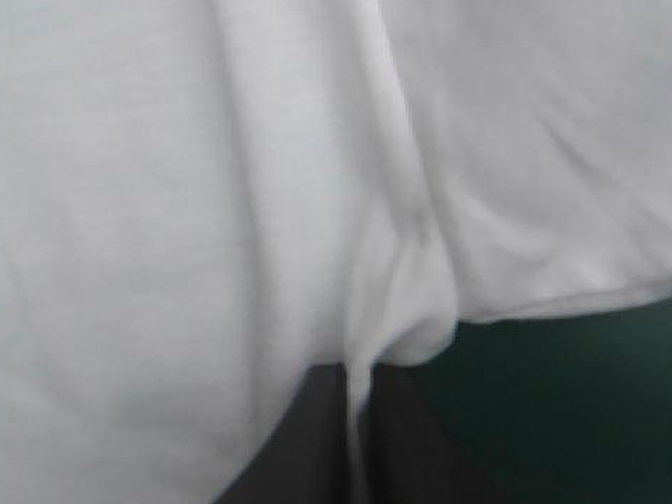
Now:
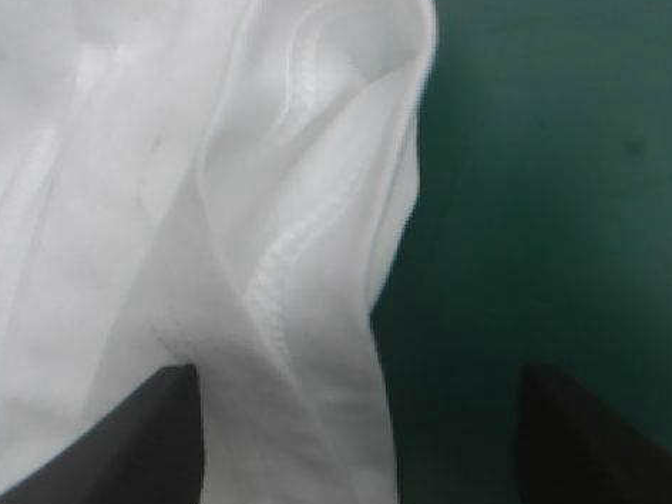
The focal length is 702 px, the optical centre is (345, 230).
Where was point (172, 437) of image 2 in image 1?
on the gripper
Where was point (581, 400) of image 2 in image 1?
on the gripper
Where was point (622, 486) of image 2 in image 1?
on the gripper
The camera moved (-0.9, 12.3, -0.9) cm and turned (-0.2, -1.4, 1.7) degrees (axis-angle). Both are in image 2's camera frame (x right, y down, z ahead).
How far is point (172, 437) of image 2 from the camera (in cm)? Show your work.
In image 1: it moves with the camera, so can't triangulate
Estimated depth: about 10.4 cm
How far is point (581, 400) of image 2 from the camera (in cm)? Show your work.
In image 1: it moves with the camera, so can't triangulate
Estimated depth: about 10.3 cm
